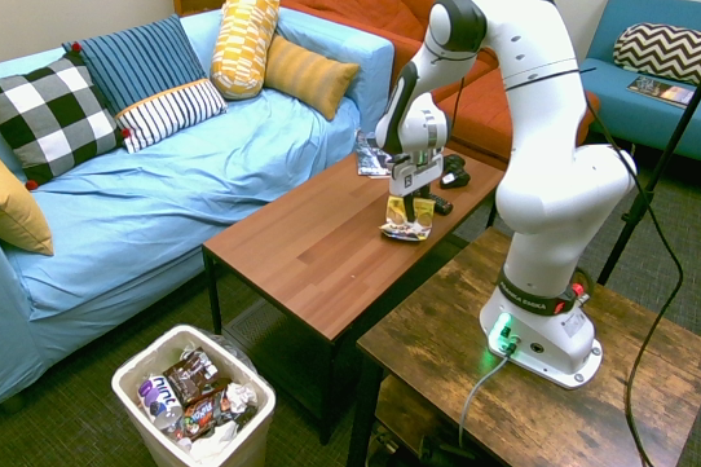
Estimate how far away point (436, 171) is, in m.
1.401
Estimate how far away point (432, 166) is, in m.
1.384
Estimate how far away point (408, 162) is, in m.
1.330
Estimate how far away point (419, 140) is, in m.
1.195
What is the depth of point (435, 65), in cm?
102.7
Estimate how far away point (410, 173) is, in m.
1.325
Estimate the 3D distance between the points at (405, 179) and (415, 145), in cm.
13.3
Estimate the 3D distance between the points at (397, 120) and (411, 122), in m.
0.062
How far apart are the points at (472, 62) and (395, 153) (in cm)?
27.8
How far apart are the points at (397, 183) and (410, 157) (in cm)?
7.7
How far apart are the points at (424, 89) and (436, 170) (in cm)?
38.0
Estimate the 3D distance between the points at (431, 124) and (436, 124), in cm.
1.2
